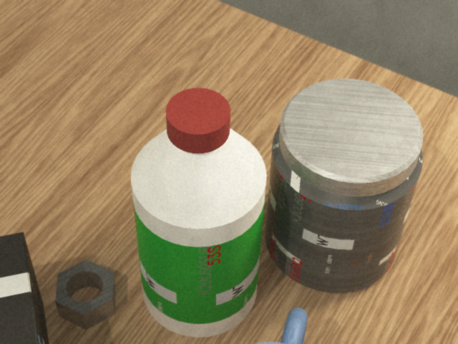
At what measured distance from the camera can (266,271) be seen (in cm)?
51.6

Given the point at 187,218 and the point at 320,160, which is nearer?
the point at 187,218

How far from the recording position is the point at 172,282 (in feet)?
1.47

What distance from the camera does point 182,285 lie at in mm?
447

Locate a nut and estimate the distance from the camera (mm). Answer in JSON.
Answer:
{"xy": [81, 280], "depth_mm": 500}

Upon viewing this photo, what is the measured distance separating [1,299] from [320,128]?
0.604ft

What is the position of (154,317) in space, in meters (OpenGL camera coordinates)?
(-0.043, -0.084, -0.492)

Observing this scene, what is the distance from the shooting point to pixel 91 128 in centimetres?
58.9

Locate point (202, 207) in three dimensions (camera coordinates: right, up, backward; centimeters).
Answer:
(-1.3, -1.7, -40.4)

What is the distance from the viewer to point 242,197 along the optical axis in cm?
41.1

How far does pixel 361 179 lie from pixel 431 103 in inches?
8.13

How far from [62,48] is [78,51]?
0.01m

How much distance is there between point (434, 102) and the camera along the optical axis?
2.008ft

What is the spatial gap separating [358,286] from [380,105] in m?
0.11

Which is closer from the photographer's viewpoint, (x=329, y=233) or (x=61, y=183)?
(x=329, y=233)

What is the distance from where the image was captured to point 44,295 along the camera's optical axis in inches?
19.76

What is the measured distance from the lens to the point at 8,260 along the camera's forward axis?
43.1 centimetres
